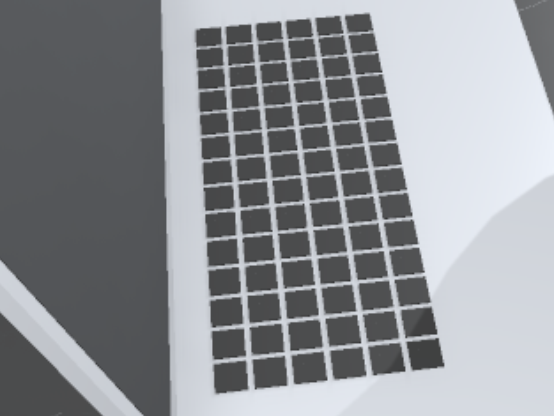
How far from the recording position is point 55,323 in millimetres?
382

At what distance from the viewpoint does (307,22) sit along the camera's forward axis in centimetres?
65.7

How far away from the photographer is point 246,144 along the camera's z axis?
592 mm

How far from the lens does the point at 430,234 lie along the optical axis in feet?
1.78

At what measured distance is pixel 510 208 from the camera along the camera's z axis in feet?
1.81

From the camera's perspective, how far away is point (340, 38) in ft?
2.12

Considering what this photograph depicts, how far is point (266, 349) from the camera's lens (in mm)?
503

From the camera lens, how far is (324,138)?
23.26 inches

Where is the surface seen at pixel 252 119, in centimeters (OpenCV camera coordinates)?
(-1.4, -5.2, 60.5)

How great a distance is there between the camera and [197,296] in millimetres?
528
